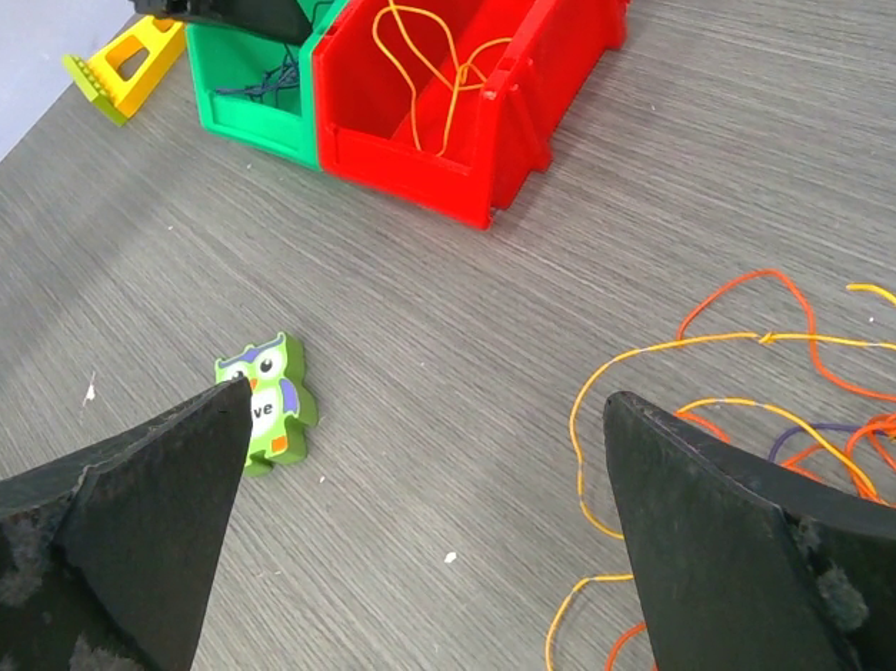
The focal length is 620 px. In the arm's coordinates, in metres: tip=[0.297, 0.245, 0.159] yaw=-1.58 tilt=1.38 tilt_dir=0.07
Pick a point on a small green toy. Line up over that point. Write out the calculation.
Small green toy: at (270, 364)
Spot straight below the gripper: (552, 513)
Error right in the image ≈ -0.144 m
Error up in the image ≈ 0.085 m
Image right, in the arm's axes = (cos(yaw), sin(yaw)) = (cos(-1.58), sin(-1.58)) = (-0.009, -1.000)
Image up, in the arm's axes = (-sin(yaw), cos(yaw)) = (1.000, -0.009)
Move = error right × image right + error up × image up = -0.144 × (-0.009, -1.000) + 0.085 × (1.000, -0.009) = (0.086, 0.143) m
Goal = tip + move = (0.297, 0.245) + (0.086, 0.143) = (0.383, 0.388) m
Length of the move = √(0.086² + 0.143²) = 0.167 m
Lined up before the move (within 0.02 m)? 0.167 ≥ 0.02, so no
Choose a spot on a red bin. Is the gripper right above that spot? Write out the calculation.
Red bin: at (560, 22)
Spot straight below the gripper: (552, 513)
Error right in the image ≈ 0.038 m
Error up in the image ≈ 0.213 m
Image right, in the arm's axes = (cos(yaw), sin(yaw)) = (cos(-1.58), sin(-1.58)) = (-0.009, -1.000)
Image up, in the arm's axes = (-sin(yaw), cos(yaw)) = (1.000, -0.009)
Move = error right × image right + error up × image up = 0.038 × (-0.009, -1.000) + 0.213 × (1.000, -0.009) = (0.213, -0.040) m
Goal = tip + move = (0.297, 0.245) + (0.213, -0.040) = (0.510, 0.205) m
Length of the move = √(0.213² + (-0.040)²) = 0.217 m
Lined up (within 0.02 m)? 0.217 ≥ 0.02, so no
